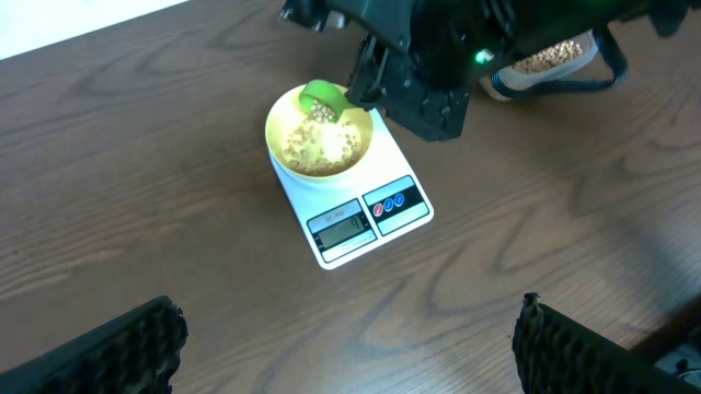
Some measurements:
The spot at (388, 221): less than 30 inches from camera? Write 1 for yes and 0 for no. 1
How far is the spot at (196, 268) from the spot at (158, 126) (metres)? approx 0.204 metres
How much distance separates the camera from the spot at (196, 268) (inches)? Around 16.1 inches.
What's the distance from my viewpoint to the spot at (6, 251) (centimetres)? The depth is 40.5 centimetres.
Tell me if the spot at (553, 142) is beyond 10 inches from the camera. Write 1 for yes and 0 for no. 1
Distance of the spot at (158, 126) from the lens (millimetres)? Around 472 millimetres.
